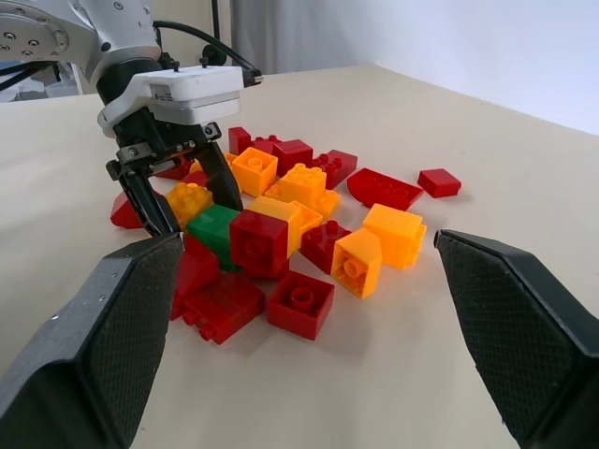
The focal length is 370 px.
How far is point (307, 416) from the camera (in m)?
0.176
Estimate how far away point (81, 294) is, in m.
0.066
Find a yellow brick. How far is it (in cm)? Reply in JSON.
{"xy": [400, 229], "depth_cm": 25.3}
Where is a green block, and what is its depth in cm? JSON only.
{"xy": [209, 226], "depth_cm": 24.6}
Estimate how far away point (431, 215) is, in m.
0.326
